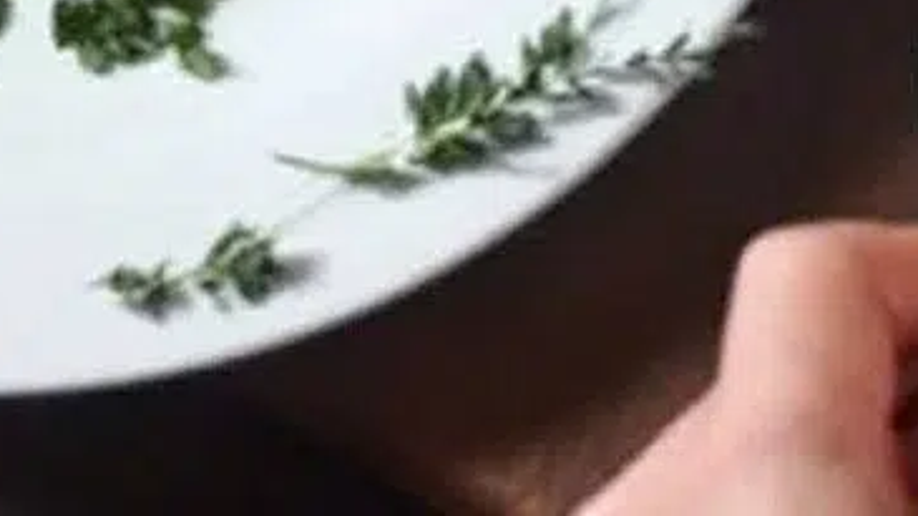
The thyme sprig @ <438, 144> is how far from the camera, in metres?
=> 1.044 m, roughly.
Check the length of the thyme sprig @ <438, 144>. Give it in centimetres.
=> 11.1 cm or so.
